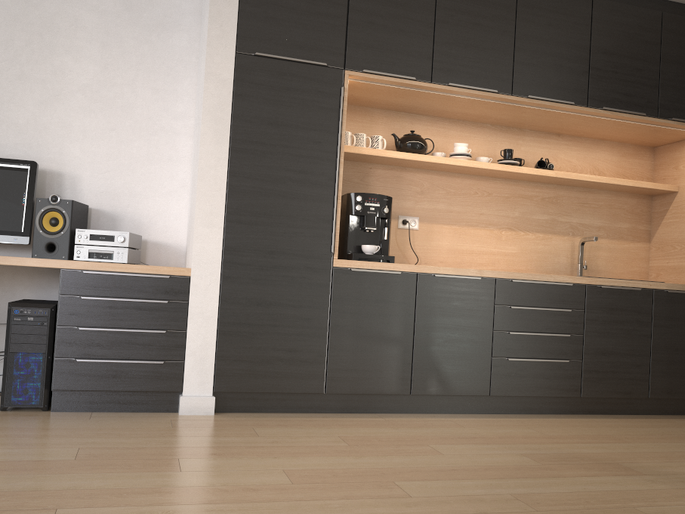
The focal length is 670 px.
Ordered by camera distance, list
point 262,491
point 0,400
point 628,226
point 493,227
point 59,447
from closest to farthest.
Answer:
point 262,491, point 59,447, point 0,400, point 493,227, point 628,226

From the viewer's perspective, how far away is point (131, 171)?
12.9 ft

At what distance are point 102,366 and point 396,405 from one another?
63.1 inches

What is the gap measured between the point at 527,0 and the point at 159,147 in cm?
238

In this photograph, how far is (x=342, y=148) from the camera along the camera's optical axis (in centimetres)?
370

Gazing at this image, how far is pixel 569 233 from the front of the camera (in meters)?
4.79

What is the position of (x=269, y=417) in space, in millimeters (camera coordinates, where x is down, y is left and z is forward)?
(833, 381, 3469)

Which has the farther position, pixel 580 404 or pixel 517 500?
pixel 580 404

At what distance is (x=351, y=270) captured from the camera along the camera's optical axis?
3692mm

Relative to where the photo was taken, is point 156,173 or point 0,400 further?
point 156,173

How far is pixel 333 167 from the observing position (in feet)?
12.1

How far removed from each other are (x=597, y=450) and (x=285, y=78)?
8.05 ft

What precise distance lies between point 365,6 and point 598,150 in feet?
7.05

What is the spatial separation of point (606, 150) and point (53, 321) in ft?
12.7

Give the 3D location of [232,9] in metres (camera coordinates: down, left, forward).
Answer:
(-1.30, 0.58, 3.54)

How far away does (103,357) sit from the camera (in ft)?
10.9

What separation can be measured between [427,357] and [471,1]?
2.09 meters

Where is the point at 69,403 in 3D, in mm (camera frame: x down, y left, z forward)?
(724, 1351, 3305)

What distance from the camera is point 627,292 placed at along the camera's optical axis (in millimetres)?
4206

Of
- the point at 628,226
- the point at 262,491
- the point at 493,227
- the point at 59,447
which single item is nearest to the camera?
the point at 262,491

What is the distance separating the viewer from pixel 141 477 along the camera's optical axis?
7.59 ft

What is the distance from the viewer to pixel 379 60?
12.4 feet

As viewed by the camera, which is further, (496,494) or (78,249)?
(78,249)
